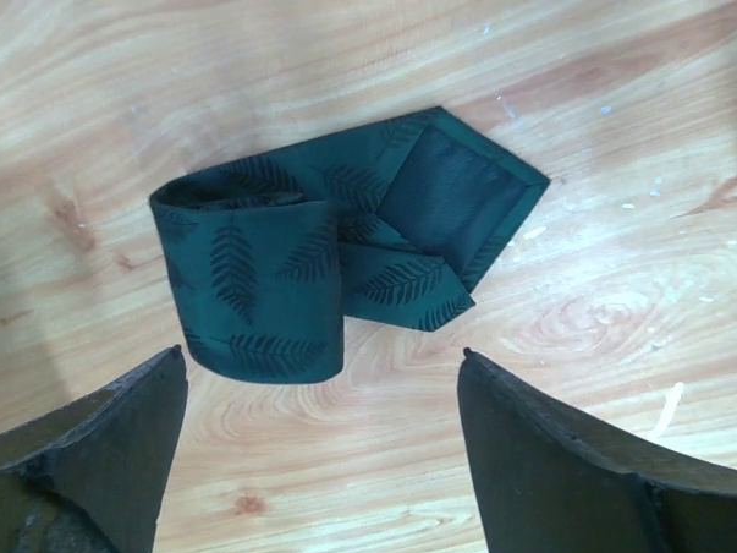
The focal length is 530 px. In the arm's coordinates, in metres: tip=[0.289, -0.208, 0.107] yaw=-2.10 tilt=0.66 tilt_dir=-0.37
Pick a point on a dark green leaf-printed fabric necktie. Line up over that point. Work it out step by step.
Dark green leaf-printed fabric necktie: at (355, 223)
Where the gripper would land: (337, 318)
Gap right in the picture ≈ 0.003 m
Gap up in the picture ≈ 0.029 m
Picture right, in the arm's axes = (cos(yaw), sin(yaw)) = (cos(-2.10), sin(-2.10)) = (-0.505, -0.863)
Picture up, in the arm's axes = (-sin(yaw), cos(yaw)) = (0.863, -0.505)
Move = gap right * picture right + gap up * picture up = 0.003 * (-0.505, -0.863) + 0.029 * (0.863, -0.505) = (0.024, -0.017) m
New position = tip + move = (0.289, -0.208) + (0.024, -0.017) = (0.313, -0.225) m
Distance to move = sqrt(0.024^2 + (-0.017)^2) = 0.029 m
Lined up before moving (within 0.02 m)? 0.029 >= 0.02, so no
